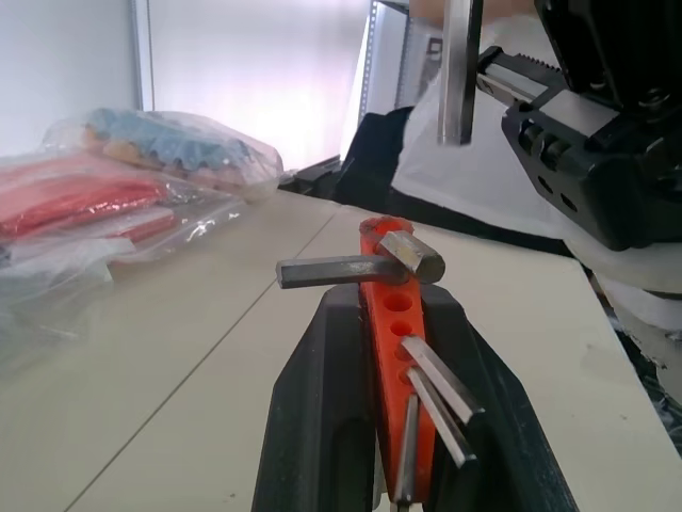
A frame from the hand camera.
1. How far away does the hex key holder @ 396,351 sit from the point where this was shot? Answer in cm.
It's 6.6 centimeters away.
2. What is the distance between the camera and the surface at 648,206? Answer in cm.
I'd estimate 9.4 centimeters.
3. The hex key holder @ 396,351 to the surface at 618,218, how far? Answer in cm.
That's roughly 6.6 centimeters.
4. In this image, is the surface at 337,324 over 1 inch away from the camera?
yep
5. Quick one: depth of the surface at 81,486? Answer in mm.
I'd say 235 millimeters.
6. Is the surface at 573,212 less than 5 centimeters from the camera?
nope
